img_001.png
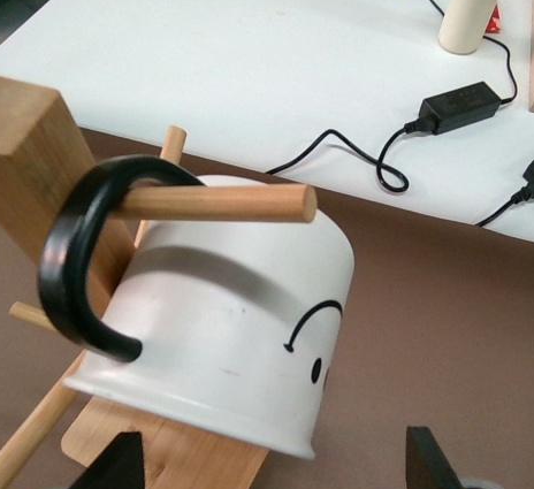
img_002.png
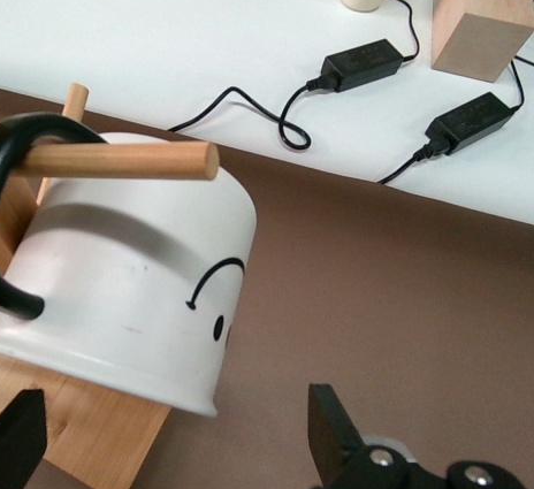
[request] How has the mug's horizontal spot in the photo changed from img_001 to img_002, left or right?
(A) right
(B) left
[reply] B
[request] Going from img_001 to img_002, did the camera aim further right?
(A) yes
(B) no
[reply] A
